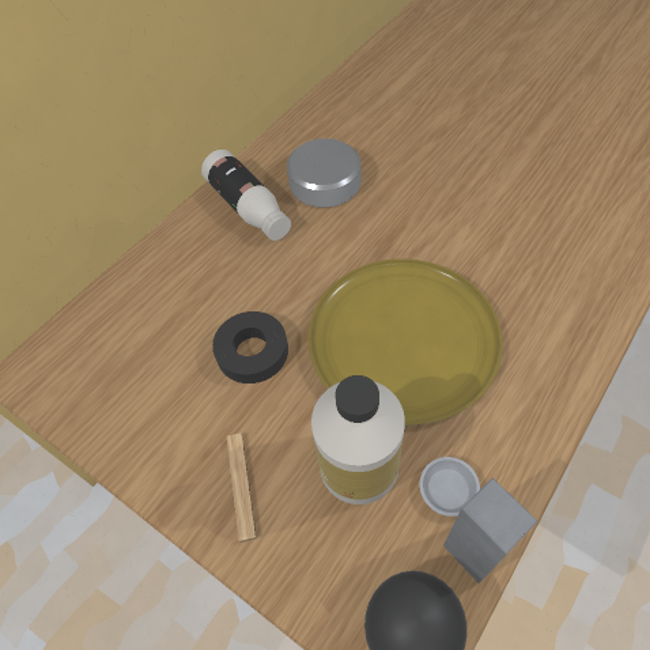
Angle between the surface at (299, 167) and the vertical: 89 degrees
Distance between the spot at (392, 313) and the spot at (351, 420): 8.5 inches
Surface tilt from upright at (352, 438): 38 degrees
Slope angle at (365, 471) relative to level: 89 degrees
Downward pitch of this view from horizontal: 57 degrees
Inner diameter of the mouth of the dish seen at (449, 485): 1.8 inches
